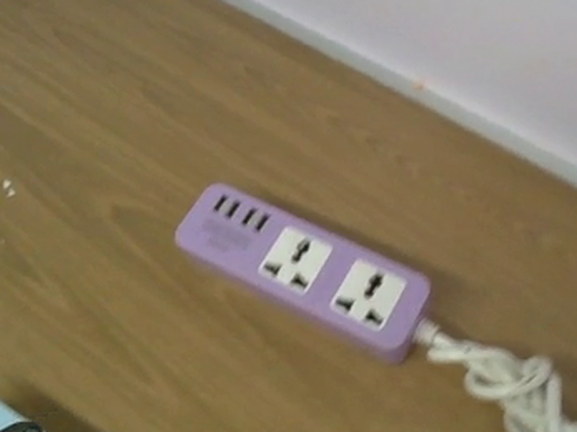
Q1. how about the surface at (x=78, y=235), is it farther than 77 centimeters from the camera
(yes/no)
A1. No.

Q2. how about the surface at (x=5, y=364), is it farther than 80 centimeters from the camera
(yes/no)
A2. No.

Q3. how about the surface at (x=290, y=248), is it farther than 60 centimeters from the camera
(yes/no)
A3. No.

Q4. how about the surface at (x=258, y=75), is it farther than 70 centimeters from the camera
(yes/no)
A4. No.

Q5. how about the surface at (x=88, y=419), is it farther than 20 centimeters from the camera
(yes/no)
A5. Yes.

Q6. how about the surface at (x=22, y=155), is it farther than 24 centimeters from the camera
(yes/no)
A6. Yes.

